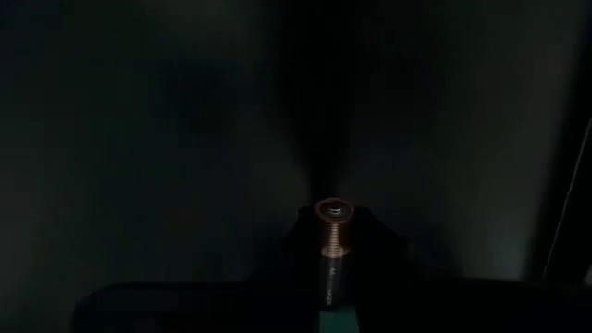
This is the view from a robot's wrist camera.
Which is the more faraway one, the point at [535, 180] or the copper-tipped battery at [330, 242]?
the point at [535, 180]
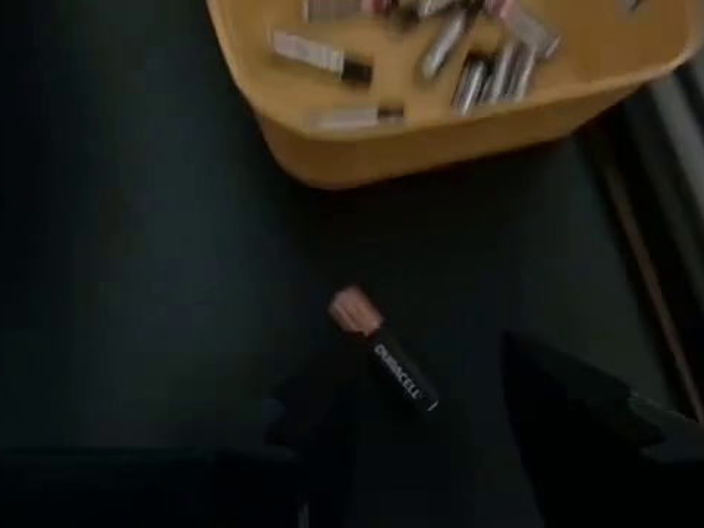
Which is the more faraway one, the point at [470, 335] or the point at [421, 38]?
the point at [421, 38]
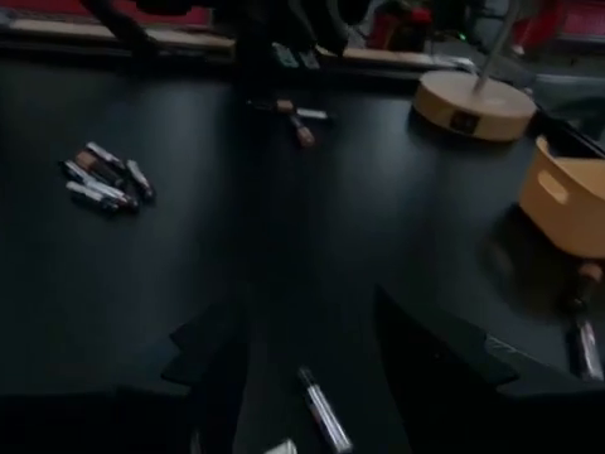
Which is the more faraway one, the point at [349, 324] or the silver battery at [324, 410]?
the point at [349, 324]
